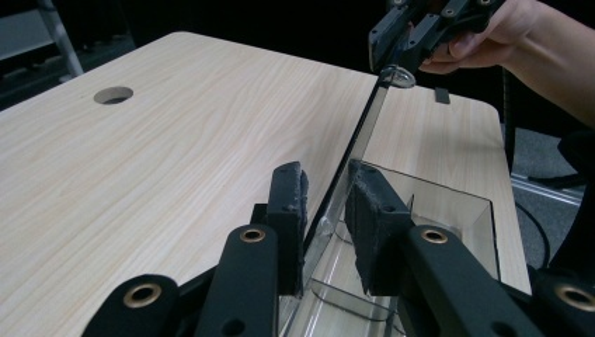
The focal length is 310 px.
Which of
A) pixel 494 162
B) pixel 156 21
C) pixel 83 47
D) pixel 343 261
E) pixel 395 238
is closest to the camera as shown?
pixel 395 238

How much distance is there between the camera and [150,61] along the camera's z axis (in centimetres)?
50.4

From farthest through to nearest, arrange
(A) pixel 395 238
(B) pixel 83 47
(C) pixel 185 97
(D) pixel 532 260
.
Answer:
(B) pixel 83 47
(D) pixel 532 260
(C) pixel 185 97
(A) pixel 395 238

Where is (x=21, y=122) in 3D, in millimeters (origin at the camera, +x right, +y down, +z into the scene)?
(-333, -55, 365)

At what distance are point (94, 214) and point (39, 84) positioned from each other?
1.895 m

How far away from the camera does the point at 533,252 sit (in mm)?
1036

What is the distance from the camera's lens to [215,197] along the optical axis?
0.301 m

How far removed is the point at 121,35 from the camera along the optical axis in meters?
2.079

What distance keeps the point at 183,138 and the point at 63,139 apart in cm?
13.3

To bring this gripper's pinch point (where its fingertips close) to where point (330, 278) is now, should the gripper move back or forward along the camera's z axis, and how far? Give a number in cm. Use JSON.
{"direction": "forward", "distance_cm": 13.3}

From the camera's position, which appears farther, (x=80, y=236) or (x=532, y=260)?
(x=532, y=260)

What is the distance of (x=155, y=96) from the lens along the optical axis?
16.81 inches

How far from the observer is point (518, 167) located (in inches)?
51.96

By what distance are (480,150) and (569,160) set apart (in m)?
0.103

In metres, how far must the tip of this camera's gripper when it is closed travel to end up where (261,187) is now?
0.207

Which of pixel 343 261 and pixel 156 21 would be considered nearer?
pixel 343 261

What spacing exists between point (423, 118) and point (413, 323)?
0.413 metres

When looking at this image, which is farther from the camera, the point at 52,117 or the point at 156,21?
the point at 156,21

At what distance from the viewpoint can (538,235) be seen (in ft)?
3.567

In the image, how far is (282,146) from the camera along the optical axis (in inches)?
14.35

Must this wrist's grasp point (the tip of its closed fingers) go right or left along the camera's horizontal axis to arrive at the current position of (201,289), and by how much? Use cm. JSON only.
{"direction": "left", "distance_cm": 3.0}

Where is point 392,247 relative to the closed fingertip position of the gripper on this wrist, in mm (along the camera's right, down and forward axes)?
(13, 12, -40)

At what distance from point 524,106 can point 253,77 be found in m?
1.214

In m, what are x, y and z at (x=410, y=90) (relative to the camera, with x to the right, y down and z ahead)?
(0.182, -0.126, 0.490)

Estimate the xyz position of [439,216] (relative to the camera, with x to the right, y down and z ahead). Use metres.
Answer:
(0.136, 0.046, 0.290)

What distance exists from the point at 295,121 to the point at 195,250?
0.704 ft

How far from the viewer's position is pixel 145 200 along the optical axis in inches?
11.50
